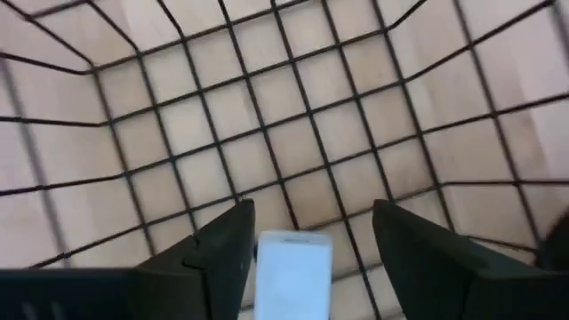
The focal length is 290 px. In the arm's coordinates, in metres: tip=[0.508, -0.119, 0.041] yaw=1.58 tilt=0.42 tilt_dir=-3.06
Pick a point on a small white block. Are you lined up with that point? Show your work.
Small white block: at (293, 273)
Going straight down, the gripper lands at: (308, 202)
Gap right in the image: about -0.007 m
Gap up in the image: about -0.027 m
Image right, in the arm's axes = (cos(yaw), sin(yaw)) = (cos(1.58), sin(1.58)) = (-0.009, 1.000)
Image up, in the arm's axes = (-sin(yaw), cos(yaw)) = (-1.000, -0.009)
Move = gap right * image right + gap up * image up = -0.007 * (-0.009, 1.000) + (-0.027) * (-1.000, -0.009) = (0.027, -0.007) m
New position = tip + move = (0.508, -0.119) + (0.027, -0.007) = (0.535, -0.126) m
Length of the move = sqrt(0.027^2 + (-0.007)^2) = 0.028 m
Lined up (within 0.02 m)? 0.028 >= 0.02, so no
